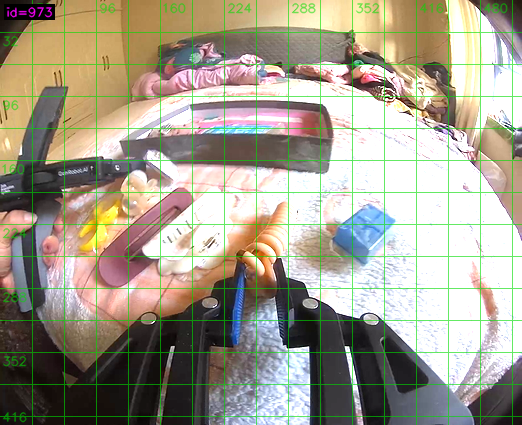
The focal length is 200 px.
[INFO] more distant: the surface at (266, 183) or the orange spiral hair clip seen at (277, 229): The surface at (266, 183)
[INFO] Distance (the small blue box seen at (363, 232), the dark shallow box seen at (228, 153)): 6.4 inches
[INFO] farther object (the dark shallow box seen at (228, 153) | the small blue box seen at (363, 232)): The dark shallow box
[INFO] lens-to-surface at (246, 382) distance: 3.0 inches
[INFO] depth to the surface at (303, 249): 5.4 inches
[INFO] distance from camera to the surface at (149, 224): 5.5 inches
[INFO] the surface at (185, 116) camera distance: 15.4 inches
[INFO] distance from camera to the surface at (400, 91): 41.9 inches
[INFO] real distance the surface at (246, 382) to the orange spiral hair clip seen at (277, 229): 3.7 inches
